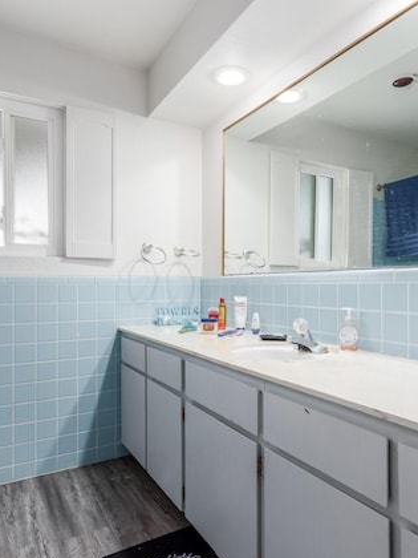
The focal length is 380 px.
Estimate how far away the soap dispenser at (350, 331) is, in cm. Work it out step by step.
Edges: (348, 307), (348, 350)
Real size ≈ 18.1 cm
Size in pixels = 350 - 307 = 43 px
Depth = focal length · real size / size in pixels = 380 · 18.1 / 43 = 160.0 cm
